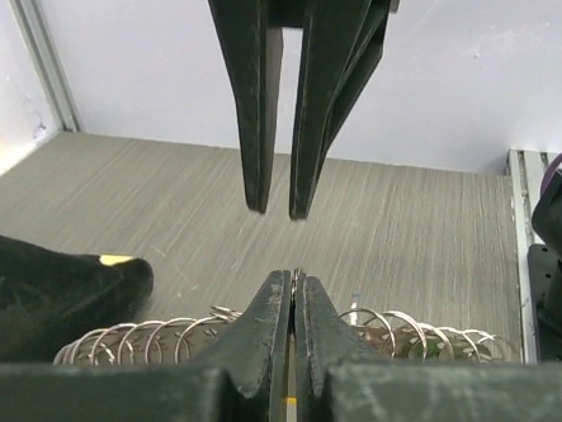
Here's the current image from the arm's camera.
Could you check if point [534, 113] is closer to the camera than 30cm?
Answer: no
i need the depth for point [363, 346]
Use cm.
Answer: Looks like 9.0cm.
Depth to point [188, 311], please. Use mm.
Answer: Close to 494mm.
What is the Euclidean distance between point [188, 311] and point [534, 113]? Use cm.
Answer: Around 51.5cm, point to point.
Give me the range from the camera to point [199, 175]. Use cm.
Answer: 69.9cm.
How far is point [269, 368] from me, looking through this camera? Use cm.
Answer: Roughly 7.8cm.
